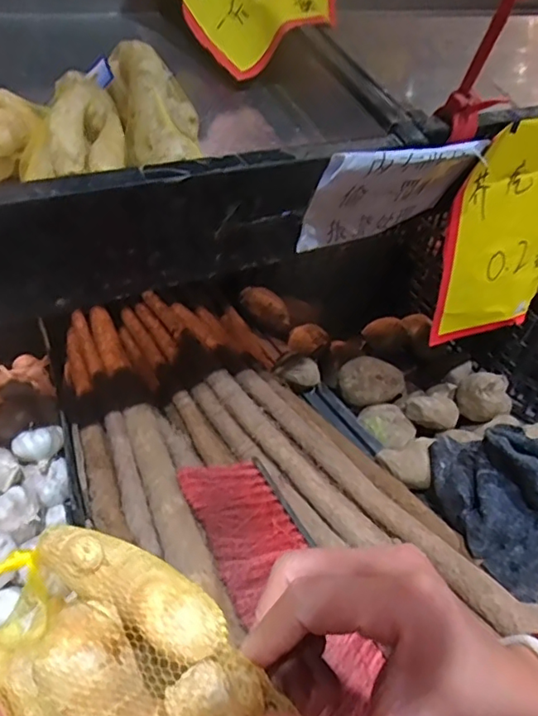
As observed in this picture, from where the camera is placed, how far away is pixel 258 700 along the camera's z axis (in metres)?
0.200

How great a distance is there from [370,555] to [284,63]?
2.076ft

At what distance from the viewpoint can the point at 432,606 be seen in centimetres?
19.2

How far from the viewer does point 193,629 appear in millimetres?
205

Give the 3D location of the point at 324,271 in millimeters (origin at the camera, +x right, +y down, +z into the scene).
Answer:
(114, -179, 1153)

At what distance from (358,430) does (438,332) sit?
0.187 meters

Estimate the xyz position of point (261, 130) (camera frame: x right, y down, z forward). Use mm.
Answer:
(-8, -247, 604)

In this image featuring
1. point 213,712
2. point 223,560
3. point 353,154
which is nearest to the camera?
point 213,712

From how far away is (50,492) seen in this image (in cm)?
64.3

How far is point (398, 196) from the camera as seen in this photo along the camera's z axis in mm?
567

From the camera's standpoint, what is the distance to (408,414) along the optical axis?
87.6 centimetres

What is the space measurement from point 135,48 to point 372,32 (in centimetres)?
50.4

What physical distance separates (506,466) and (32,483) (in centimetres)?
54.5

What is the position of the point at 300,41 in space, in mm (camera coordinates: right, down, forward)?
(35, -358, 630)

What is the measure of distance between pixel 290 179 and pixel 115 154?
14.7 cm

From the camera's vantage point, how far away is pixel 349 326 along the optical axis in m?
1.200

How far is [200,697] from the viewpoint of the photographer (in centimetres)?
19.3

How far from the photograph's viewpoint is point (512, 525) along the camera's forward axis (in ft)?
2.076

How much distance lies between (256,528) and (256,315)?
0.477 meters

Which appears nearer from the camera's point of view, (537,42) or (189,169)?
(189,169)

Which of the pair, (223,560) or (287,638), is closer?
(287,638)

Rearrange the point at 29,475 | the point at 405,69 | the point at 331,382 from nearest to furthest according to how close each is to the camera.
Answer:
1. the point at 29,475
2. the point at 405,69
3. the point at 331,382

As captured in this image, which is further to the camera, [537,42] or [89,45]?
[537,42]
